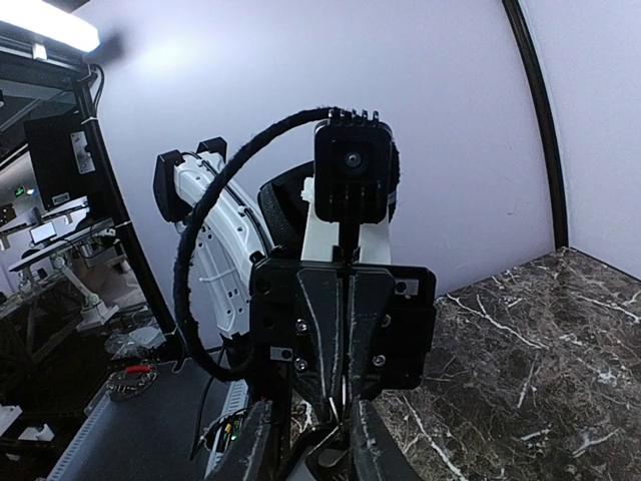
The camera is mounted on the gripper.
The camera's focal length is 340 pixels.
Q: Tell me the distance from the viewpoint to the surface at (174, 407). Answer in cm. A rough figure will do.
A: 59cm
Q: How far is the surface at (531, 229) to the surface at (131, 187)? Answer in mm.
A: 958mm
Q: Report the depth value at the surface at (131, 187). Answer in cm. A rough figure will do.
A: 68cm
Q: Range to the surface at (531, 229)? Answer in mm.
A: 745mm
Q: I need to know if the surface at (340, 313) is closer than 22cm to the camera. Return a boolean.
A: True
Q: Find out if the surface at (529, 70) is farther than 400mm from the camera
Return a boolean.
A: True
